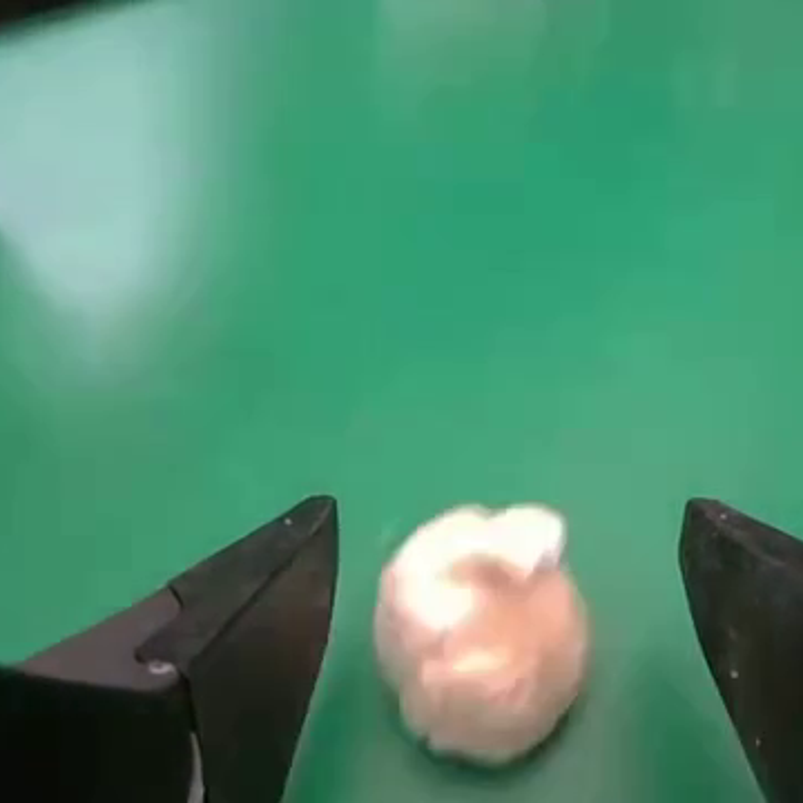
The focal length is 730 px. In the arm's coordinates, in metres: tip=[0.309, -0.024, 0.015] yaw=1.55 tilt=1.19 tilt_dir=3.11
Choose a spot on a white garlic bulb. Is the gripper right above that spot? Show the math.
White garlic bulb: at (482, 632)
Where the gripper would land: (490, 534)
Error right in the image ≈ -0.002 m
Error up in the image ≈ -0.013 m
Image right, in the arm's axes = (cos(yaw), sin(yaw)) = (cos(1.55), sin(1.55)) = (0.021, 1.000)
Image up, in the arm's axes = (-sin(yaw), cos(yaw)) = (-1.000, 0.021)
Move = error right × image right + error up × image up = -0.002 × (0.021, 1.000) + (-0.013) × (-1.000, 0.021) = (0.013, -0.002) m
Target = tip + move = (0.309, -0.024) + (0.013, -0.002) = (0.322, -0.026) m
Distance to move = √(0.013² + (-0.002)²) = 0.013 m
Lined up (within 0.02 m)? 0.013 < 0.02, so yes
